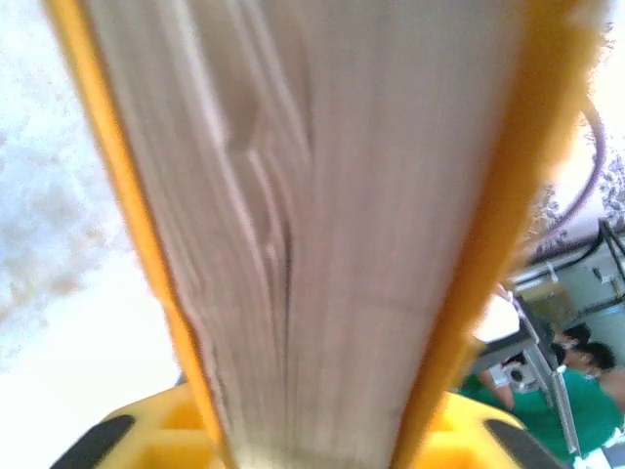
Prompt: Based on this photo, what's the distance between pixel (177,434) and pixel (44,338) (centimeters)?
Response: 31.8 centimeters

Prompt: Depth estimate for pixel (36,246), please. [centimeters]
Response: 33.4 centimeters

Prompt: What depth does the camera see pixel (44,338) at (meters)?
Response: 0.309 meters

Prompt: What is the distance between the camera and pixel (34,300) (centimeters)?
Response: 31.4 centimeters

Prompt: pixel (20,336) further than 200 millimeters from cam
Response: yes

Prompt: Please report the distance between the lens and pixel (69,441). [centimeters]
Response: 29.4 centimeters

